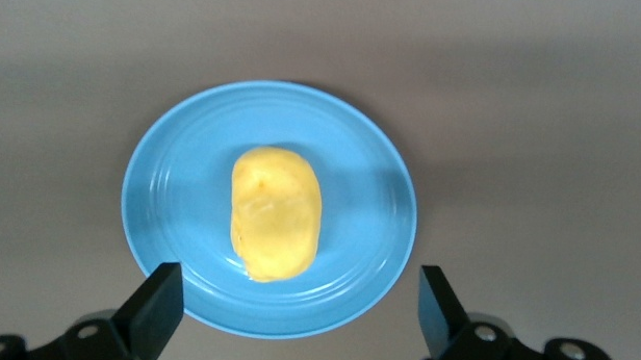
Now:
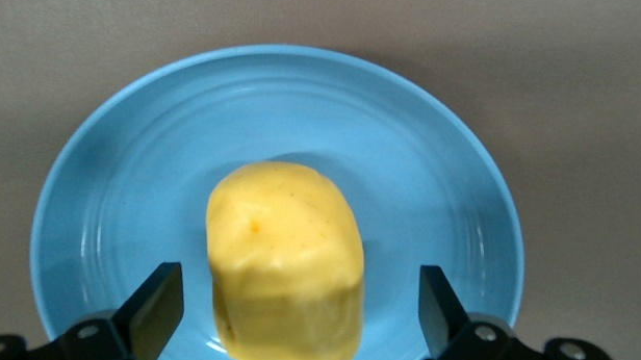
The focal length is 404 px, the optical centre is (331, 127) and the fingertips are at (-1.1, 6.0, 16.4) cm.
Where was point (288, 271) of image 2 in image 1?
[277, 210]
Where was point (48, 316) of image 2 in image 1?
[128, 221]
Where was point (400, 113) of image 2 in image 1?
[351, 125]
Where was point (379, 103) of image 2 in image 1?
[339, 117]
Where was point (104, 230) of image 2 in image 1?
[165, 175]
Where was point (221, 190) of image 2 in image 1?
[243, 161]
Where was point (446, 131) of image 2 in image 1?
[377, 139]
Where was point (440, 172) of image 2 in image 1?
[371, 157]
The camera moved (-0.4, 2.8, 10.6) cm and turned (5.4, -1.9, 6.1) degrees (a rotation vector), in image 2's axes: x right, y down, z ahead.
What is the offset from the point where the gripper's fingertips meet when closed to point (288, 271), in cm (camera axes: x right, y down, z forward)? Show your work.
In image 1: (277, 210)
Lens distortion: small
With the camera's turn undone = (277, 210) rotated by (-5.4, 1.9, -6.1) degrees = (301, 255)
Disparity in y = 255 - 271 = -16 px
Pixels from centre = 255 - 127 = 128 px
Depth = (focal length * move down - pixels from centre * move ahead) / disparity = (404 * 2.8 - 128 * 10.6) / (-16) = (1131.2 - 1356.8) / (-16) = -225.6 / (-16) = 14.1 cm
Right of the camera = (x - centre x) * depth / focal length = (288 - 331) * 14.1 / 404 = -1.5 cm
Down from the camera = (y - centre y) * depth / focal length = (271 - 127) * 14.1 / 404 = 5.0 cm
Offset = (right, down, depth) - fingertips = (-1.5, 5.0, 14.1) - (-1.1, 6.0, 16.4) = (-0.4, -1.0, -2.3) cm
Would closing now pinch that exact spot? maybe
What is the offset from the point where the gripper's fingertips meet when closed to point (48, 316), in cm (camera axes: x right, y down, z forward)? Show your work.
In image 1: (128, 221)
Lens distortion: small
With the camera's turn undone = (128, 221) rotated by (-5.4, 1.9, -6.1) degrees = (152, 281)
Disparity in x = 152 - 48 = 104 px
Pixels from centre = 152 - 331 = -179 px
Depth = (focal length * move right - pixels from centre * move ahead) / disparity = (404 * (-0.4) - (-179) * 10.6) / 104 = (-161.6 - (-1897.4)) / 104 = 1735.8 / 104 = 16.7 cm
Right of the camera = (x - centre x) * depth / focal length = (48 - 331) * 16.7 / 404 = -11.7 cm
Down from the camera = (y - centre y) * depth / focal length = (316 - 127) * 16.7 / 404 = 7.8 cm
Offset = (right, down, depth) - fingertips = (-11.7, 7.8, 16.7) - (-1.1, 6.0, 16.4) = (-10.6, 1.8, 0.3) cm
Would closing now pinch that exact spot? no
